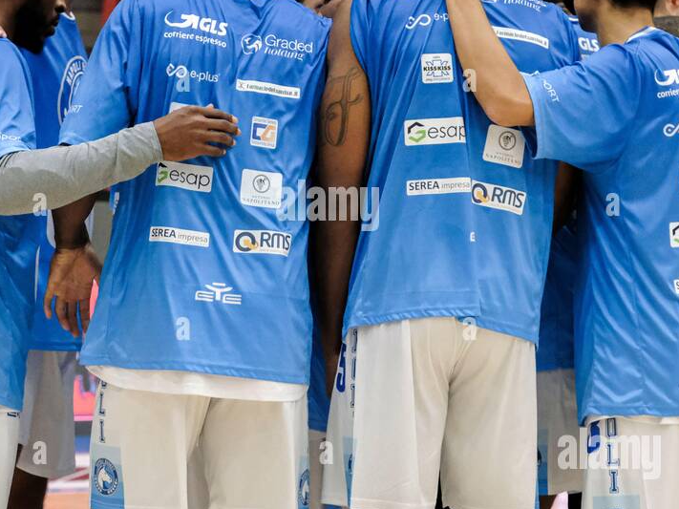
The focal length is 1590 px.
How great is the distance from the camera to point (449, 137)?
12.6 feet

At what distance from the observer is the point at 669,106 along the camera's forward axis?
3964 mm

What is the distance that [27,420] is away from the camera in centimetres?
421

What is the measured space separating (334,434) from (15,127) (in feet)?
3.50

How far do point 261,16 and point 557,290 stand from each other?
3.61 ft

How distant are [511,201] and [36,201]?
1.14m

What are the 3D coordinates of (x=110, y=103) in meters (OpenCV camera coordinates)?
(-0.55, -0.36, 3.81)

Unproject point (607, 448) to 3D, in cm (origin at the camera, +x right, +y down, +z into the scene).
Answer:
(66, 48, 394)

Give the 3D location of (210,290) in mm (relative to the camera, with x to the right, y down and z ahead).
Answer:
(-304, 85, 3754)

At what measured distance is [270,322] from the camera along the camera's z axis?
12.4ft

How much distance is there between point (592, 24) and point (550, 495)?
1.27 metres

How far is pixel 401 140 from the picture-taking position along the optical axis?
152 inches

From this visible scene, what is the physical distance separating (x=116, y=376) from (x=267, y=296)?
40cm

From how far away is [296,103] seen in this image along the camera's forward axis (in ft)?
12.8

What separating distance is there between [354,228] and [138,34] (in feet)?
2.32

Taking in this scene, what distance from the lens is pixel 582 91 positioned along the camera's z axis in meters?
3.85

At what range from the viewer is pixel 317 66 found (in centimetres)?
396

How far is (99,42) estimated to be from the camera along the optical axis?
3848 mm
